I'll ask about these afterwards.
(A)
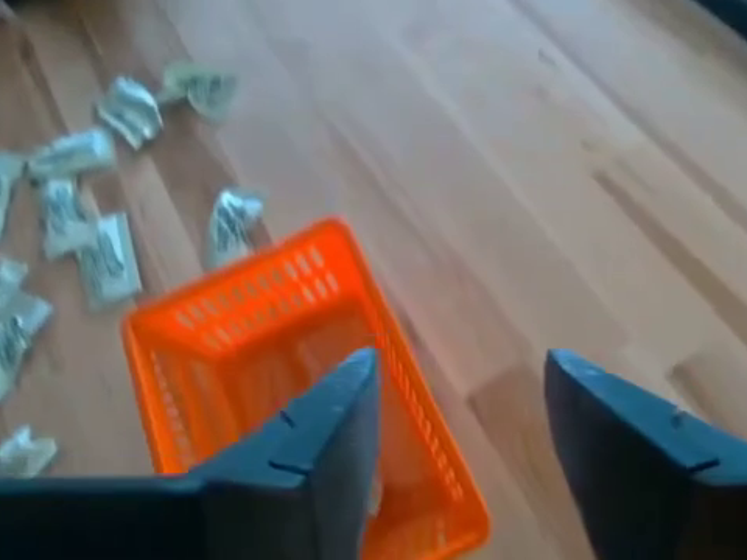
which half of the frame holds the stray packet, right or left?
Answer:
left
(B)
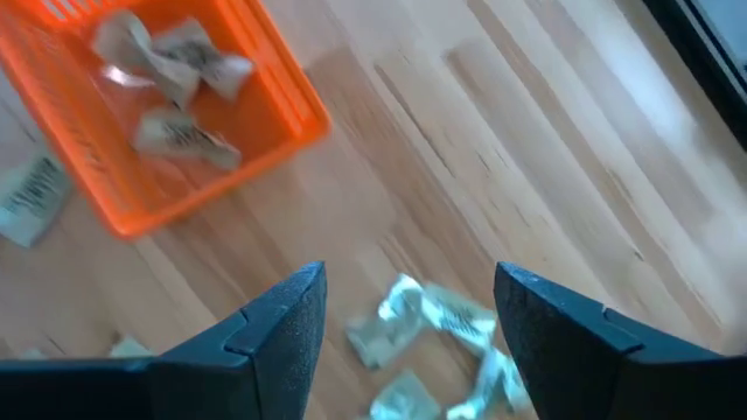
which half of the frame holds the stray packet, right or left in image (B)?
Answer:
left
